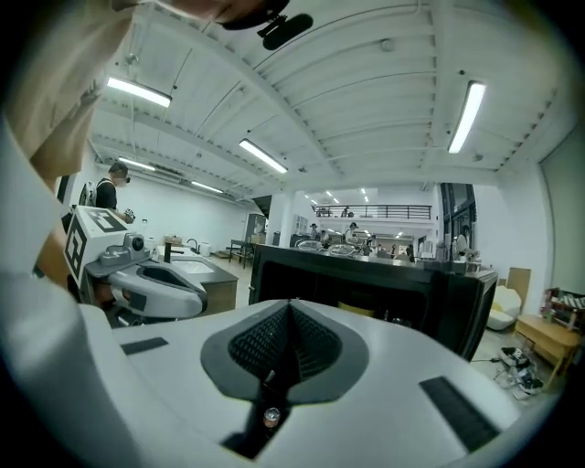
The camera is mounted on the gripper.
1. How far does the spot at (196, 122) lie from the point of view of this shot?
About 164 cm.
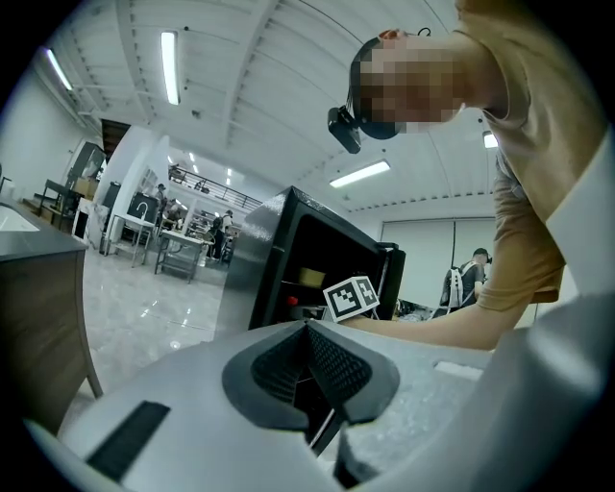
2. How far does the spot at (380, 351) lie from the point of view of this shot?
About 6 cm.
